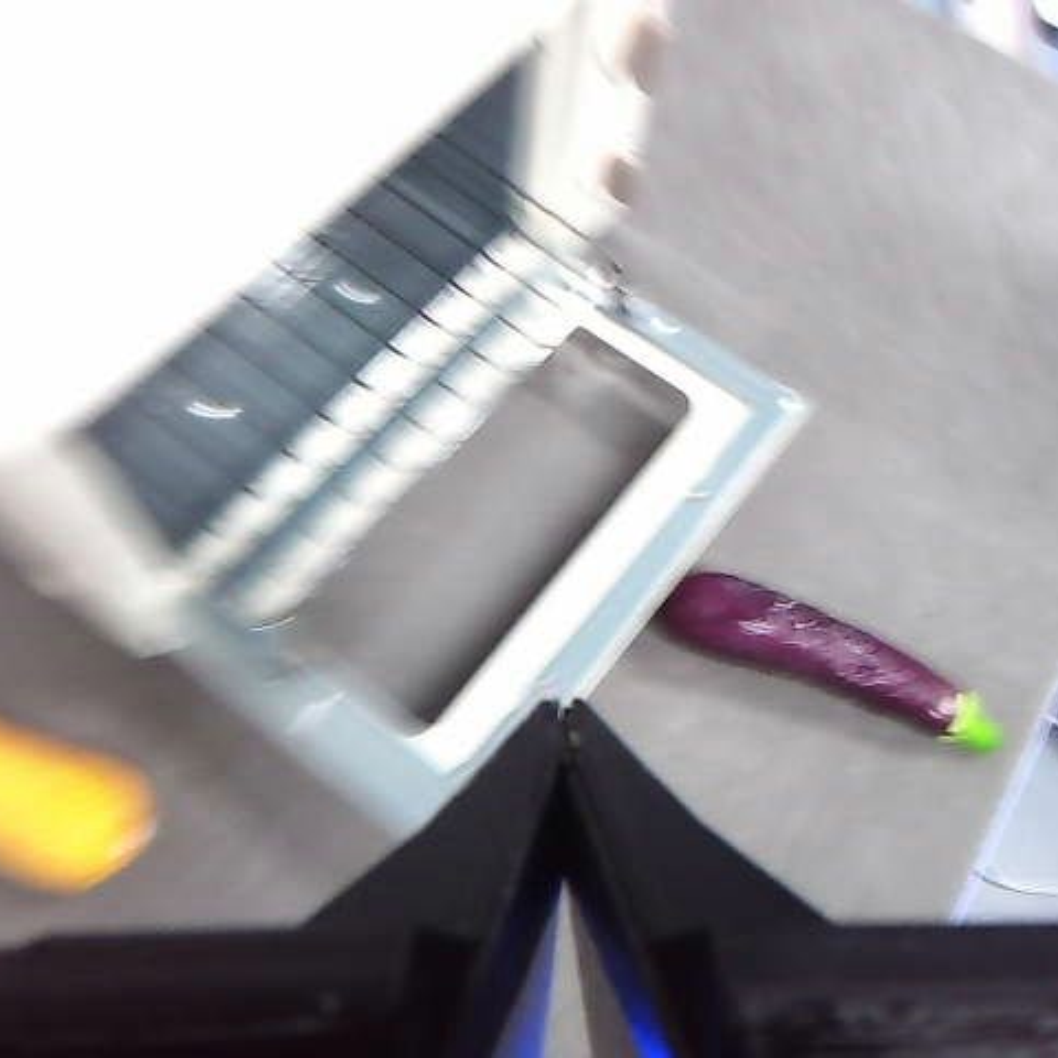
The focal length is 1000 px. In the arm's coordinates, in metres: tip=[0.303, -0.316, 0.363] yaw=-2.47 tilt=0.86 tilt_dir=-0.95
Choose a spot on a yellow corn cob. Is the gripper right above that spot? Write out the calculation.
Yellow corn cob: at (42, 810)
Going straight down, the gripper lands at: (520, 990)
Offset right in the image ≈ -0.193 m
Offset up in the image ≈ 0.063 m
Image right, in the arm's axes = (cos(yaw), sin(yaw)) = (cos(-2.47), sin(-2.47)) = (-0.783, -0.622)
Image up, in the arm's axes = (-sin(yaw), cos(yaw)) = (0.622, -0.783)
Move = offset right × image right + offset up × image up = -0.193 × (-0.783, -0.622) + 0.063 × (0.622, -0.783) = (0.190, 0.071) m
Target = tip + move = (0.303, -0.316) + (0.190, 0.071) = (0.493, -0.245) m
Distance to move = √(0.190² + 0.071²) = 0.203 m
Lined up (within 0.02 m)? 0.203 ≥ 0.02, so no
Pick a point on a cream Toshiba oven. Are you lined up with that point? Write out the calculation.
Cream Toshiba oven: at (272, 351)
Going straight down, the gripper lands at: (520, 990)
Offset right in the image ≈ -0.134 m
Offset up in the image ≈ 0.296 m
Image right, in the arm's axes = (cos(yaw), sin(yaw)) = (cos(-2.47), sin(-2.47)) = (-0.783, -0.622)
Image up, in the arm's axes = (-sin(yaw), cos(yaw)) = (0.622, -0.783)
Move = offset right × image right + offset up × image up = -0.134 × (-0.783, -0.622) + 0.296 × (0.622, -0.783) = (0.289, -0.148) m
Target = tip + move = (0.303, -0.316) + (0.289, -0.148) = (0.592, -0.464) m
Distance to move = √(0.289² + (-0.148)²) = 0.325 m
Lined up (within 0.02 m)? 0.325 ≥ 0.02, so no
